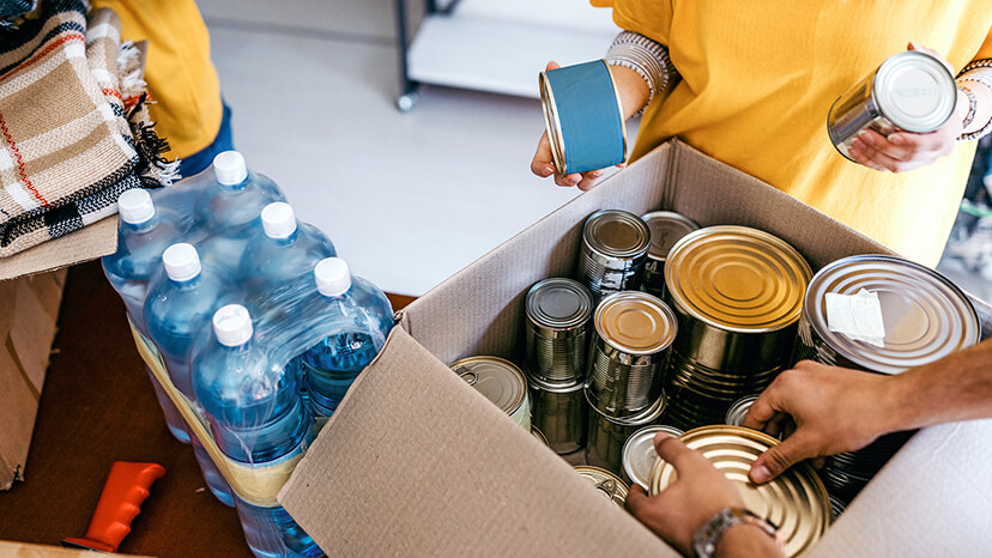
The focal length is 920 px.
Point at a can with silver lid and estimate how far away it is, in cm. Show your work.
Pixel: (900, 341)
Endpoints: (838, 497), (905, 260)
Apparent size = sqrt((905 - 838)^2 + (497 - 260)^2) = 246 px
Real size ≈ 21.1 cm
Distance = focal length * real size / apparent size = 920 * 21.1 / 246 = 78.9 cm
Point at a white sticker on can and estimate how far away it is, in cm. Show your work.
Pixel: (857, 316)
Endpoints: (827, 297), (884, 334)
Apparent size = sqrt((884 - 827)^2 + (334 - 297)^2) = 68 px
Real size ≈ 5.8 cm
Distance = focal length * real size / apparent size = 920 * 5.8 / 68 = 78.5 cm
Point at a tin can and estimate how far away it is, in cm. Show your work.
Pixel: (730, 319)
Endpoints: (699, 424), (754, 230)
Apparent size = sqrt((754 - 699)^2 + (424 - 230)^2) = 202 px
Real size ≈ 19.1 cm
Distance = focal length * real size / apparent size = 920 * 19.1 / 202 = 87.0 cm
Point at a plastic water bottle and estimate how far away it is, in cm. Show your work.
Pixel: (183, 326)
Endpoints: (174, 244), (217, 498)
Apparent size = sqrt((217 - 174)^2 + (498 - 244)^2) = 258 px
Real size ≈ 21.7 cm
Distance = focal length * real size / apparent size = 920 * 21.7 / 258 = 77.4 cm
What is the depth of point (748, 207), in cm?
95.5
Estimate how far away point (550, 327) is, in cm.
85.7
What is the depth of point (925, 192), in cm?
98.6
